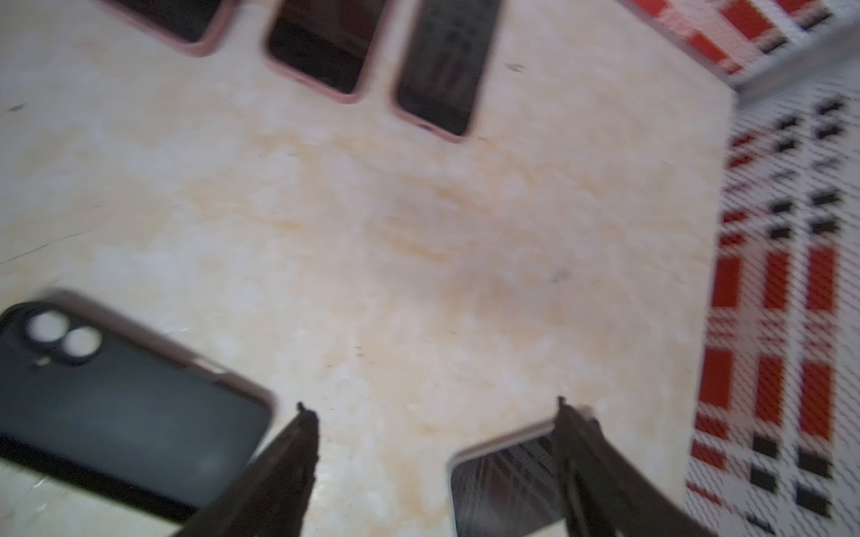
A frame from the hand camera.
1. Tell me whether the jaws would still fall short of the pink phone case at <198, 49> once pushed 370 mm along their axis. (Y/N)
N
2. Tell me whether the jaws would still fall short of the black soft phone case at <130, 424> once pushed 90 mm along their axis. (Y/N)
N
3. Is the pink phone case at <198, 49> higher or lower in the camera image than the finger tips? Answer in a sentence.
The pink phone case at <198, 49> is higher in the camera image.
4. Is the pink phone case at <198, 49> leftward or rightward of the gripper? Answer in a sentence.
From the hand's current position, the pink phone case at <198, 49> is to the left.
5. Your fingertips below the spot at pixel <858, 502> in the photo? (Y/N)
N.
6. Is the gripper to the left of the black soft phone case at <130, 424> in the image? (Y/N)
N
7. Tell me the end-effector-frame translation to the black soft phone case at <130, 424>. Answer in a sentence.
It's 182 mm to the left, 75 mm down and 60 mm forward.
